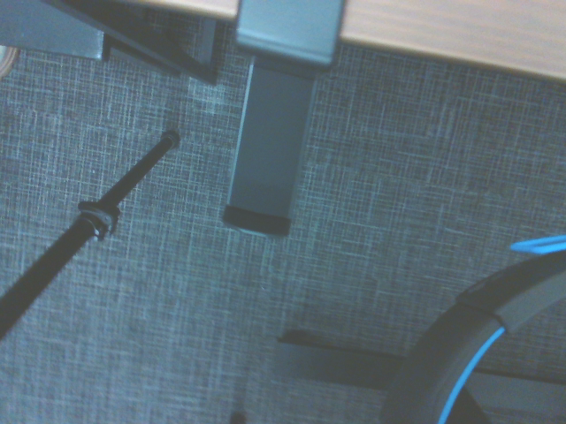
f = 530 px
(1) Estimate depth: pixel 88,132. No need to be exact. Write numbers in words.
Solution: Eighty-two centimetres
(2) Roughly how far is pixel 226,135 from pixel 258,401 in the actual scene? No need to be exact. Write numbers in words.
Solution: Forty-four centimetres
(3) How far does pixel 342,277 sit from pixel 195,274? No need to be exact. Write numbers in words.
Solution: Twenty-four centimetres
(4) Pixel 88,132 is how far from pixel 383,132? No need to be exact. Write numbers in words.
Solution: Forty-five centimetres
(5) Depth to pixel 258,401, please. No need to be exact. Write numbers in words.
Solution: Ninety centimetres
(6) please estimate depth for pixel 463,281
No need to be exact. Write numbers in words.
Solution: Eighty-eight centimetres
